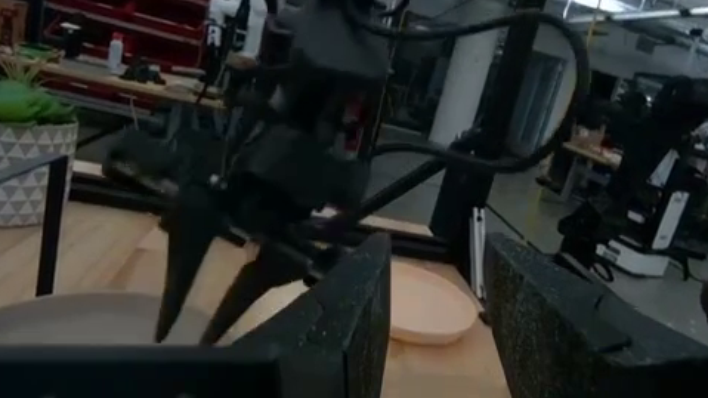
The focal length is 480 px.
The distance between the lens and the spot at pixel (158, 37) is 315 centimeters.
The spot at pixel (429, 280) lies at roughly 70 centimeters from the camera.
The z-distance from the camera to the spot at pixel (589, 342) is 6 centimeters.
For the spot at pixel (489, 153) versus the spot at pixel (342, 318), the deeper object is the spot at pixel (489, 153).
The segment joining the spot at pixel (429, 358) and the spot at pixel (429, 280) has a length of 20 centimeters.
